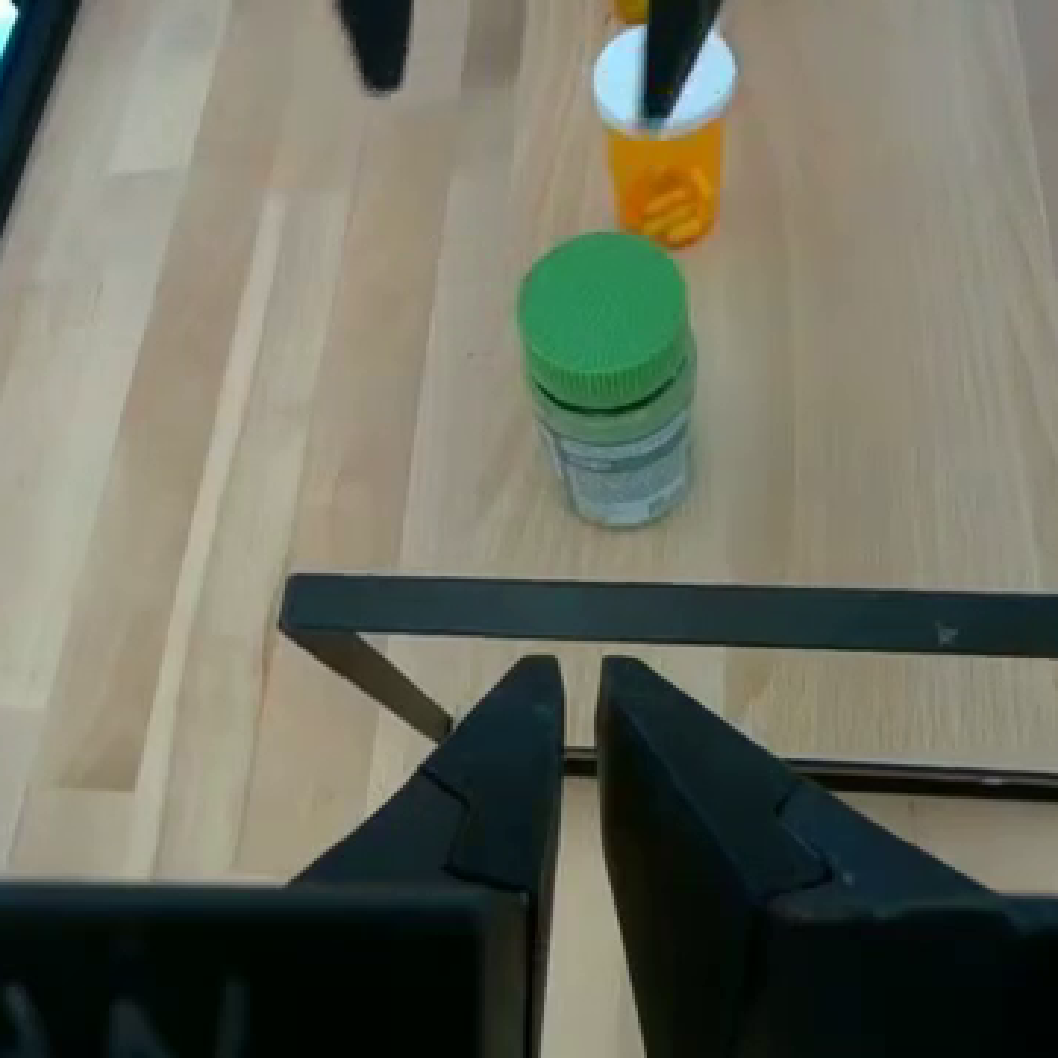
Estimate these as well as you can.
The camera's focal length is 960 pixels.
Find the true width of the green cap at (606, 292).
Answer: Something like 0.042 m.
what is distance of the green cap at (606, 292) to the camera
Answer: Roughly 0.243 m from the viewpoint.
